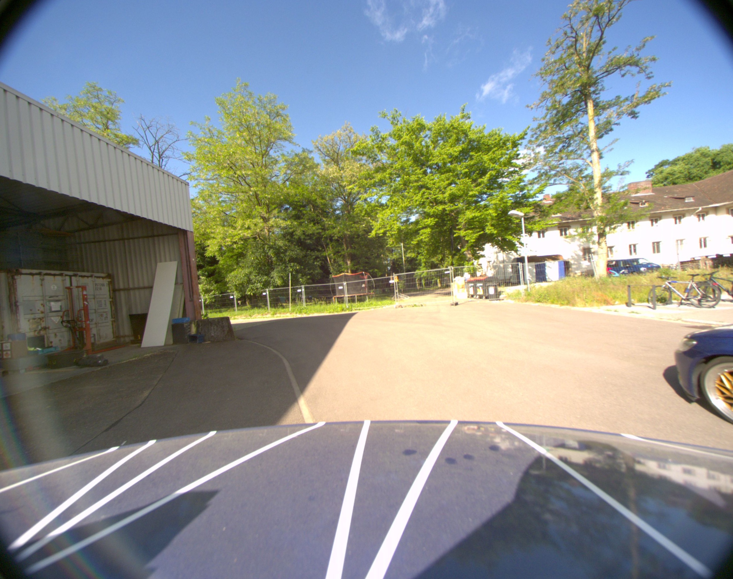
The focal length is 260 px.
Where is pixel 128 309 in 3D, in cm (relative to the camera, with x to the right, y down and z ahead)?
(-869, 64, 934)

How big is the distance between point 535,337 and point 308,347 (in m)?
5.92

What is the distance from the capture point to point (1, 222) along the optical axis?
30.5 feet

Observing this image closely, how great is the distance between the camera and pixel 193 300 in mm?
9049

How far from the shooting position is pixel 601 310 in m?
8.61

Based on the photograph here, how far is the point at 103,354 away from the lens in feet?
26.5

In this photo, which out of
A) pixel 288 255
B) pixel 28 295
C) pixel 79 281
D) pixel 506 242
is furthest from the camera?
pixel 288 255

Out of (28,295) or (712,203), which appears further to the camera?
(712,203)

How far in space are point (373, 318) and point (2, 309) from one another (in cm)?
1145

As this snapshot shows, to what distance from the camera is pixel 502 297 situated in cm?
1482

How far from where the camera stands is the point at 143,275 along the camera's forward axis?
9284 mm

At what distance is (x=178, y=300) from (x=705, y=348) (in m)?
11.6

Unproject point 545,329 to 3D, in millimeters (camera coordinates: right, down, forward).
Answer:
(4571, 955, 6636)

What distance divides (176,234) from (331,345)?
22.1 feet

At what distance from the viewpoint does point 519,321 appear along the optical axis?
7886 millimetres

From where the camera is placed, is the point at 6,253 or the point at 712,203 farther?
the point at 712,203

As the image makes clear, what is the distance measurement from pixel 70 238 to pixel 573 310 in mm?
17822

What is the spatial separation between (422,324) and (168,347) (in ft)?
27.5

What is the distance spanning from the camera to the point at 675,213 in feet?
106

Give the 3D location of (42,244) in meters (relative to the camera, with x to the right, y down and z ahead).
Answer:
(-11.59, -1.72, 9.17)

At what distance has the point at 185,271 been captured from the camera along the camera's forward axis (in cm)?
904

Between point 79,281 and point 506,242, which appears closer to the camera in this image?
point 79,281

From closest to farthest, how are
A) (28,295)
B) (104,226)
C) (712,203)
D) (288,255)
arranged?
1. (28,295)
2. (104,226)
3. (288,255)
4. (712,203)
